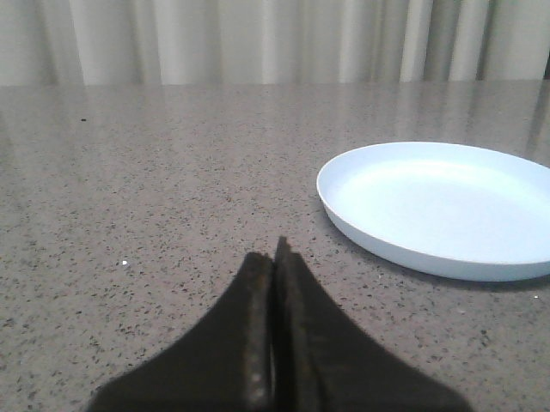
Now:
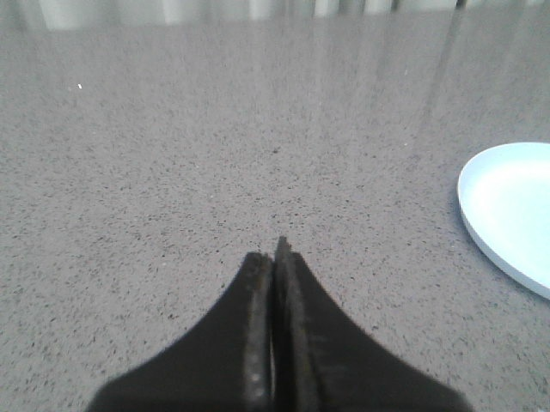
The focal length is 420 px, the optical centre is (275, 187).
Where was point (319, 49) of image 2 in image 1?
[406, 97]
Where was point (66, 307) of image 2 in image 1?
[155, 239]
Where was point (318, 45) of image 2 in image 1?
[405, 95]
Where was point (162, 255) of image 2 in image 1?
[252, 212]
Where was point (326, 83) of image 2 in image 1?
[416, 116]
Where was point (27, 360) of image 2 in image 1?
[111, 272]
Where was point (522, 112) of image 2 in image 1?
out of view
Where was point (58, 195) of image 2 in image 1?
[158, 170]
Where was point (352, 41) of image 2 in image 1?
[440, 93]
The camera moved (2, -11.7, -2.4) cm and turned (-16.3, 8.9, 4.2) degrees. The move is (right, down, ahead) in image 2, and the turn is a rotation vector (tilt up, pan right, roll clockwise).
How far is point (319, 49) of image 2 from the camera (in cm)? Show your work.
In image 1: (406, 97)
Lens distortion: small
With the camera's turn undone = (406, 97) rotated by (16.3, -8.9, -4.2) degrees = (335, -42)
Parallax in y = -42 − 49 = -91 px
Pixels from centre = -42 − 187 = -229 px
Depth = (focal length × move down − pixels from centre × move ahead) ÷ parallax = (420 × (-11.7) − (-229) × (-2.4)) ÷ (-91) = (-4914 − 549.6) ÷ (-91) = -5463.6 ÷ (-91) = 60.0 cm
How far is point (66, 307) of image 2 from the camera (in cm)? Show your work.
In image 1: (155, 239)
Lens distortion: small
With the camera's turn undone = (155, 239) rotated by (16.3, -8.9, -4.2) degrees = (80, 130)
Parallax in y = 130 − 307 = -177 px
Pixels from centre = 130 − 187 = -57 px
Depth = (focal length × move down − pixels from centre × move ahead) ÷ parallax = (420 × (-11.7) − (-57) × (-2.4)) ÷ (-177) = (-4914 − 136.8) ÷ (-177) = -5050.8 ÷ (-177) = 28.5 cm
